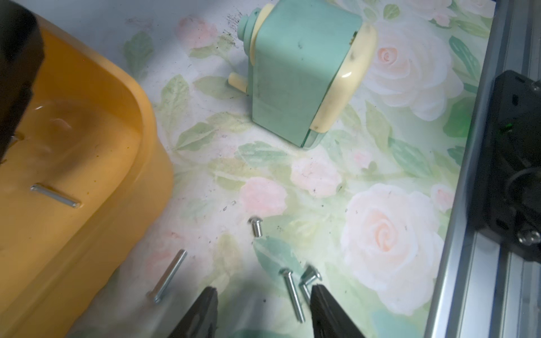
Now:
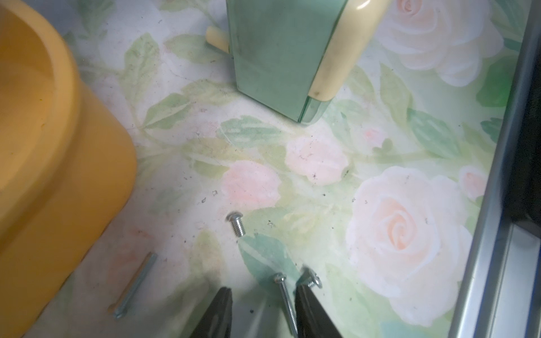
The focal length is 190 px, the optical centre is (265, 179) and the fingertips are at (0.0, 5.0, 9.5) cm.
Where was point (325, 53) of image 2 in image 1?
[322, 102]
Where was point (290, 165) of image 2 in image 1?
[295, 181]
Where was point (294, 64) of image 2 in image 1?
[299, 106]
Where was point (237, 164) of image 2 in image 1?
[252, 180]
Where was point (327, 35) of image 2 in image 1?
[324, 92]
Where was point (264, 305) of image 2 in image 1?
[274, 295]
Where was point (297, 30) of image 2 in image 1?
[302, 86]
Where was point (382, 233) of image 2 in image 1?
[370, 237]
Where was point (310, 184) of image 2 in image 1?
[311, 197]
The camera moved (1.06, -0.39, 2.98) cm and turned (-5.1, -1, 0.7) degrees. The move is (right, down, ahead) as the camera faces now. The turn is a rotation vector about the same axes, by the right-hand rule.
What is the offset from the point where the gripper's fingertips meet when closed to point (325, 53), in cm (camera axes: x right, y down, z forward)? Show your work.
Same point in image 1: (322, 102)
Lens distortion: small
With the camera's turn undone = (322, 102) rotated by (5.1, 1, -0.7) degrees = (327, 80)
Disparity in y = 80 − 53 = 27 px
Pixels from centre = 80 − 179 = -99 px
Depth = (focal length × move down − pixels from centre × move ahead) ÷ disparity = (190 × (-0.39) − (-99) × 2.98) ÷ 27 = (-74.1 − (-295.02)) ÷ 27 = 220.92 ÷ 27 = 8.2 cm
Right of the camera ≈ 2.6 cm
Down from the camera ≈ -5.1 cm
Offset = (right, down, depth) − fingertips = (2.6, -5.1, 8.2) − (0.0, 5.0, 9.5) = (2.6, -10.1, -1.3) cm
Between the fingers? no
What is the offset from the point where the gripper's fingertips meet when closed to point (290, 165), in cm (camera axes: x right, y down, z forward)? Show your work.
Same point in image 1: (295, 181)
Lens distortion: small
With the camera's turn undone = (295, 181) rotated by (5.1, 1, -0.7) degrees = (298, 164)
Disparity in x = 298 − 290 = 8 px, too small to triangulate
Depth ≈ 13.2 cm
Right of the camera = (x − centre x) × depth ÷ focal length = (290 − 265) × 13.2 ÷ 190 = 1.7 cm
Down from the camera = (y − centre y) × depth ÷ focal length = (165 − 179) × 13.2 ÷ 190 = -1.0 cm
Offset = (right, down, depth) − fingertips = (1.7, -1.0, 13.2) − (0.0, 5.0, 9.5) = (1.7, -6.0, 3.7) cm
Between the fingers? no
